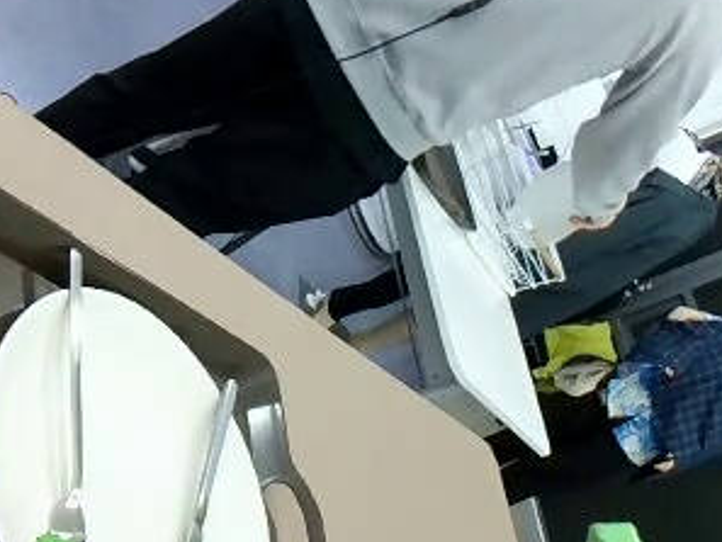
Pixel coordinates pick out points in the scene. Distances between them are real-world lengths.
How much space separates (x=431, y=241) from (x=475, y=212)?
38.5cm

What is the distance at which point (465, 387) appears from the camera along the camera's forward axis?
1.401 meters

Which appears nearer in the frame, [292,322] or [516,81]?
[292,322]

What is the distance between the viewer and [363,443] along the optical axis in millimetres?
872

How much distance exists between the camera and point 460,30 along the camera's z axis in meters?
1.247

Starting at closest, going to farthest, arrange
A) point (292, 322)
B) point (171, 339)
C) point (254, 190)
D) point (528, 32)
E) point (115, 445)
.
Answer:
point (115, 445) → point (171, 339) → point (292, 322) → point (528, 32) → point (254, 190)

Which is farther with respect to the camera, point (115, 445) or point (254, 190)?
point (254, 190)

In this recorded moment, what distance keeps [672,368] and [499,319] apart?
162.4 centimetres

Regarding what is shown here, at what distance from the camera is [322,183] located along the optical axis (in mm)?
1404

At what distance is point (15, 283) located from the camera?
48.7 centimetres

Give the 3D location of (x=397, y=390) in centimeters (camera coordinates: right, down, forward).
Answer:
(4.3, 13.9, 102.2)

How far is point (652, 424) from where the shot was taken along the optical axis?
124.55 inches

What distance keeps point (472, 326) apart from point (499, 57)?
1.683ft

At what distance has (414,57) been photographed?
1.278m

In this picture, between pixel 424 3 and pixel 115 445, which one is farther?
pixel 424 3

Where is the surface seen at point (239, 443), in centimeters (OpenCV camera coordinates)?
(-8.5, 12.1, 60.7)

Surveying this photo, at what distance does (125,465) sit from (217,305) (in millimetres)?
227

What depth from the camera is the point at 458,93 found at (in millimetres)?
1294

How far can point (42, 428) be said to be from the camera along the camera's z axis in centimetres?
44.5

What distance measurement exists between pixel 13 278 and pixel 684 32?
3.395 ft

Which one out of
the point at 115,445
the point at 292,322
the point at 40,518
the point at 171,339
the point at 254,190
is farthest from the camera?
the point at 254,190

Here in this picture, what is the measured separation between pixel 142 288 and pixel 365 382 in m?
0.421

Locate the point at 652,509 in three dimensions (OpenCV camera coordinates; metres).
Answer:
(1.549, 1.243, 4.375)
